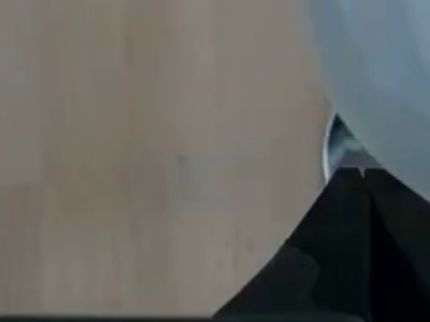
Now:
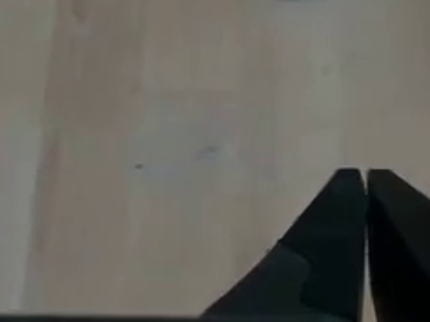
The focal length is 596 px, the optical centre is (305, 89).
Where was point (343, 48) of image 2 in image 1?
[233, 237]
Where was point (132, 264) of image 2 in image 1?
out of view
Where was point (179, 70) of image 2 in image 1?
[78, 280]
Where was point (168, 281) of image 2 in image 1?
out of view
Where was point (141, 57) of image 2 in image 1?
[39, 272]
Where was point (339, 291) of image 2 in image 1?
on the gripper
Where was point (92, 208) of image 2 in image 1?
out of view
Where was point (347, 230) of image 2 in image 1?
on the gripper
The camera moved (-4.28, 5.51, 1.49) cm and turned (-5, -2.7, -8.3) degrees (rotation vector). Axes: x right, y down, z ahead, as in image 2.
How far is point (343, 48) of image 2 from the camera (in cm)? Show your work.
Match in image 1: (233, 237)
Lens distortion: small
Corrected for the turn = (233, 237) rotated by (5, 2.7, 8.3) degrees = (246, 173)
Disparity in y = 173 - 48 = 125 px
Pixels from centre = 173 - 89 = 84 px
Depth = (focal length · move down - pixels from centre · move ahead) / disparity = (596 · 5.51 - 84 · 1.49) / 125 = (3283.96 - 125.16) / 125 = 3158.8 / 125 = 25.3 cm
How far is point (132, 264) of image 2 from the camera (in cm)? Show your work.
Match in image 1: out of view, so can't triangulate
Estimated depth ≈ 23.8 cm
